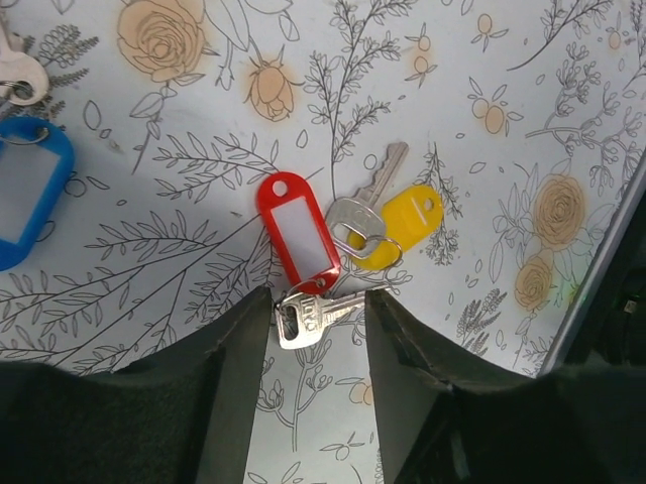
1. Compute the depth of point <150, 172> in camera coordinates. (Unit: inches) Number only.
5.2
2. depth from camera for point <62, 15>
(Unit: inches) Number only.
4.7
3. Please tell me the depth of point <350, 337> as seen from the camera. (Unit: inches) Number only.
6.6
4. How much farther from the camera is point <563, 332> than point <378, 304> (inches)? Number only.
3.8
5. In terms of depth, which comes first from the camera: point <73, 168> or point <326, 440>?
point <73, 168>
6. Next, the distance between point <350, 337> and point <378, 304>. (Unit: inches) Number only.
2.0
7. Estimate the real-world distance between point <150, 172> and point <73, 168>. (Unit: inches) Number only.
0.9
